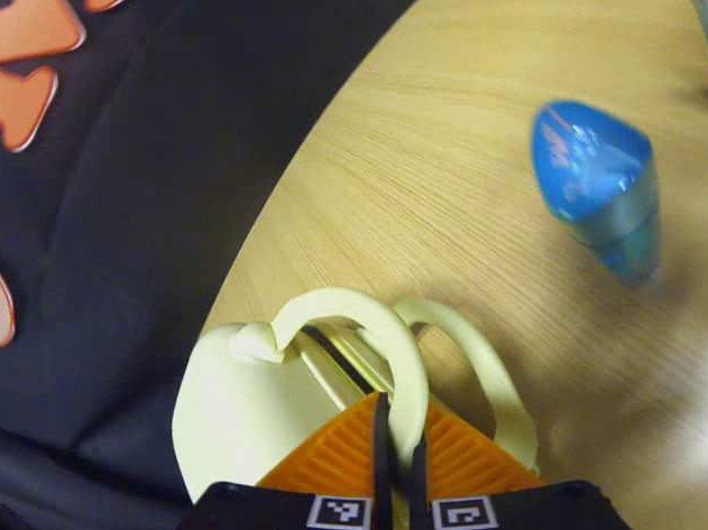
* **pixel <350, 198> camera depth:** 39 centimeters.
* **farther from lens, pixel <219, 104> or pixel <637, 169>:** Pixel <219, 104>.
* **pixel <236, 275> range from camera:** 59 centimeters.
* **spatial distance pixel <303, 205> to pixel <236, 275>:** 21 centimeters.
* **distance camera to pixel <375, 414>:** 12 centimeters.
